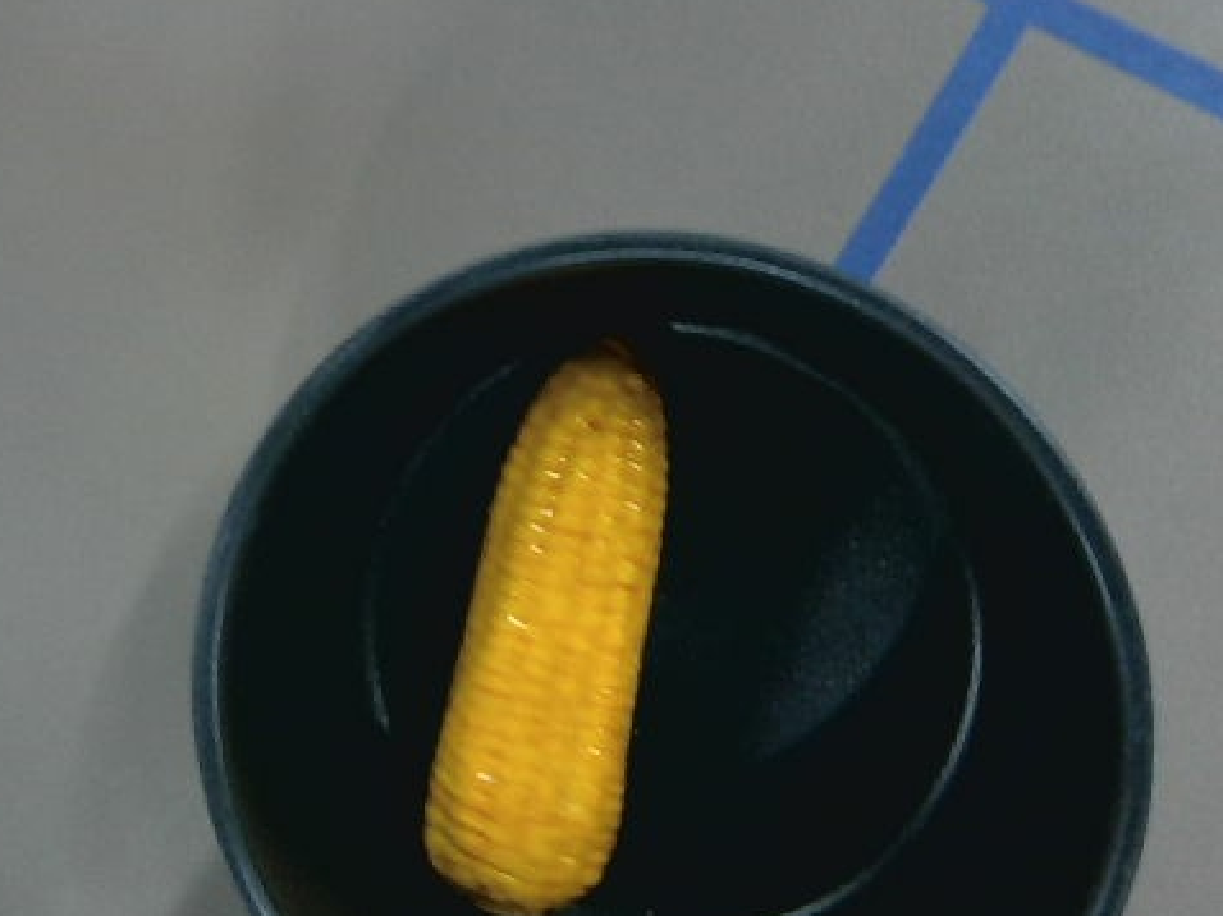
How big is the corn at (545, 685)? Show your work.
Actual span ~ 13.1 cm
Opposite edges: (504, 915), (608, 346)
Apparent span = sqrt((608 - 504)**2 + (915 - 346)**2) = 578 px
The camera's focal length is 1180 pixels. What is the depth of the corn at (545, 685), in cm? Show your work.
Depth = focal length * actual span / apparent span = 1180 * 13.1 / 578 = 26.7 cm
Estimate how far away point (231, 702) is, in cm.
23.7
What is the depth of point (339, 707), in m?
0.296
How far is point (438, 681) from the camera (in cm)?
30.7
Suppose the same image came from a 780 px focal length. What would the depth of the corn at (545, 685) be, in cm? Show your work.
Depth = focal length * actual span / apparent span = 780 * 13.1 / 578 = 17.7 cm
